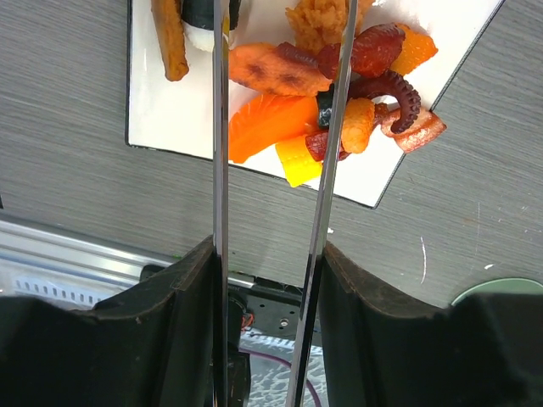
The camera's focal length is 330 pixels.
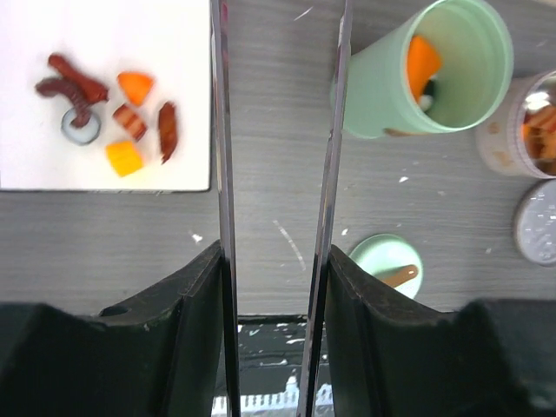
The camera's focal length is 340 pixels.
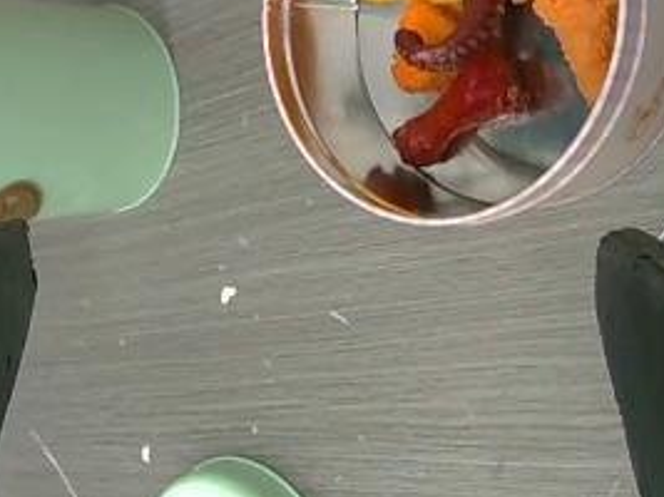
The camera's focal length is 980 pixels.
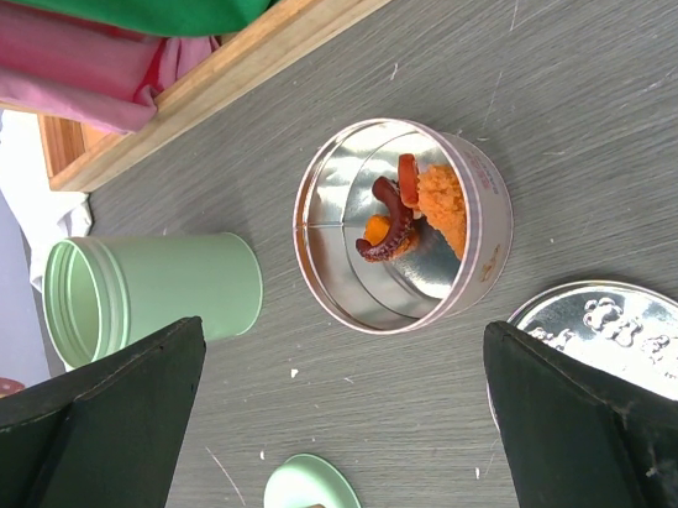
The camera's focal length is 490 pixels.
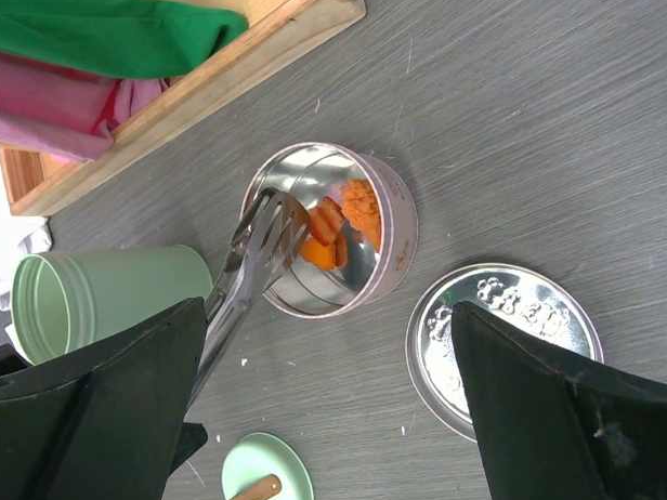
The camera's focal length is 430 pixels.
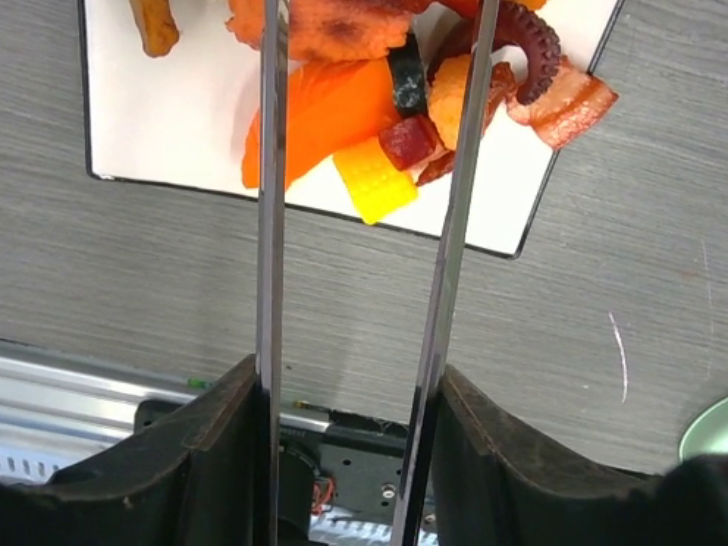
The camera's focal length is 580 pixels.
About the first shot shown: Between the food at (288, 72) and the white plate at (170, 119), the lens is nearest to the food.
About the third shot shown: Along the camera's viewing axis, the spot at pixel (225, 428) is 0.477 m out.
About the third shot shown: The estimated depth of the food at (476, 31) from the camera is 0.332 m.
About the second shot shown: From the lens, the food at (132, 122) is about 0.348 m away.
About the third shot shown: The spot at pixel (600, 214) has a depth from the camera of 0.347 m.
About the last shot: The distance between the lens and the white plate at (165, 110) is 0.255 m.
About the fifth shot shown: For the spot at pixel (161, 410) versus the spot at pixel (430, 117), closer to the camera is the spot at pixel (161, 410).
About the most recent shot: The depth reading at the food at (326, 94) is 0.234 m.
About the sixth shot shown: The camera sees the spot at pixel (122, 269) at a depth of 0.327 m.
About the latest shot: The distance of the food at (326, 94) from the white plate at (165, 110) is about 0.075 m.
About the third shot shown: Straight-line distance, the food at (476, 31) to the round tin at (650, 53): 0.068 m.
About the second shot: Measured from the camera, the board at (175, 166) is 0.372 m away.
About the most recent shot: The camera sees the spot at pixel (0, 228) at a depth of 0.313 m.
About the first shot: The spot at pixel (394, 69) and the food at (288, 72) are 0.071 m apart.
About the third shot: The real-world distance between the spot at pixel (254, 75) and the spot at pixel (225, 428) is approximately 0.168 m.
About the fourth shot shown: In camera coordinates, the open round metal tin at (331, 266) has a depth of 0.366 m.
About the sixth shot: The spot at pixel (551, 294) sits 0.333 m from the camera.
